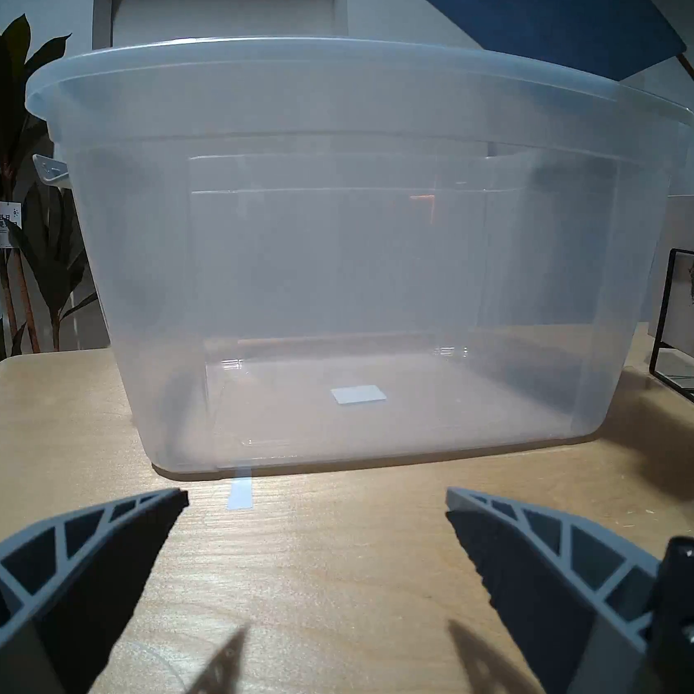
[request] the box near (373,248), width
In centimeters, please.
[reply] ~23.3cm
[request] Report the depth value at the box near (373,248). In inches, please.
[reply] ~8.0in
